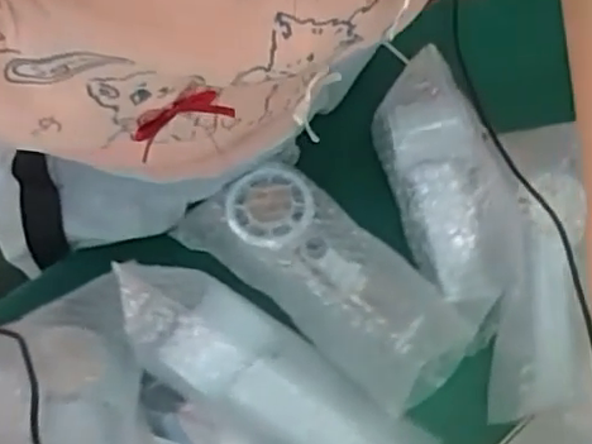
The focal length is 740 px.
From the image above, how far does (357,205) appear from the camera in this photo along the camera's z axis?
0.555 m

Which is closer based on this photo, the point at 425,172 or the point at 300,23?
the point at 300,23

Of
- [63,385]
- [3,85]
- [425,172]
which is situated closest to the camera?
[3,85]

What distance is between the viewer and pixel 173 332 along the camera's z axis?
0.448m

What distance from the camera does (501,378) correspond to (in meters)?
0.468

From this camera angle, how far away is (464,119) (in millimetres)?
499

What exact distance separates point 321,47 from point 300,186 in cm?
24.4

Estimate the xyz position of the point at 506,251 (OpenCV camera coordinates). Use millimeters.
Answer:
(134, 19, 463)

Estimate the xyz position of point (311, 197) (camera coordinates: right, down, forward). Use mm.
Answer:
(11, -16, 497)

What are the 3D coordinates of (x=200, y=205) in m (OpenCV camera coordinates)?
(-0.065, -0.012, 0.514)

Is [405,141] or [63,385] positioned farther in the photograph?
[405,141]

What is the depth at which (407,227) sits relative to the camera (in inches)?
20.10

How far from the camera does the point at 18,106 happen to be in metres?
0.241

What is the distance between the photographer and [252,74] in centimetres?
25.7

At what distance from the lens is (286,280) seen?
0.479 m

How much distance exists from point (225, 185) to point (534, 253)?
21.0 centimetres

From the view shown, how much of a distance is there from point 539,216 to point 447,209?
0.060 meters

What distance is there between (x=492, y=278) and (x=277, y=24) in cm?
28.1

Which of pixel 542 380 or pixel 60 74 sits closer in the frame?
pixel 60 74

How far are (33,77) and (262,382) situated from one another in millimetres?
253

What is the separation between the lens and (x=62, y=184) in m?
0.446

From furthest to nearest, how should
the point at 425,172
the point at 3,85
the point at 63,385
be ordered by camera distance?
the point at 425,172 > the point at 63,385 > the point at 3,85

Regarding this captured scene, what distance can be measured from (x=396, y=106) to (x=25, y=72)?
32.9cm
